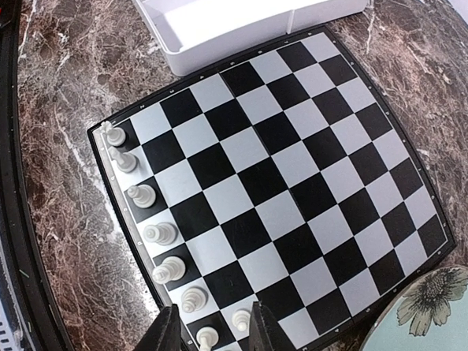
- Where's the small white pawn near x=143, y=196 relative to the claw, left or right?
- Looks like left.
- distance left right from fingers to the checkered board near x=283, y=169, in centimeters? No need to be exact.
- From here, 6 centimeters to the right.
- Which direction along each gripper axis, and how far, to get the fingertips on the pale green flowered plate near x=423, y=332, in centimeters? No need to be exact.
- You'd move 21 centimeters to the right, 13 centimeters down and 4 centimeters forward.
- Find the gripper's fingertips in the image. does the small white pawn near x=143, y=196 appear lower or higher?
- The small white pawn near x=143, y=196 is higher in the image.
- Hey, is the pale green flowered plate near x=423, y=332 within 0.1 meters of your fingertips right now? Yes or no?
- No
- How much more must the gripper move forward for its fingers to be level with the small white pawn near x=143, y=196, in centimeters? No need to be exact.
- 12 centimeters.
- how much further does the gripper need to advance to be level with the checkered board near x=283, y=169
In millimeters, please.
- The checkered board near x=283, y=169 is 142 millimeters ahead.
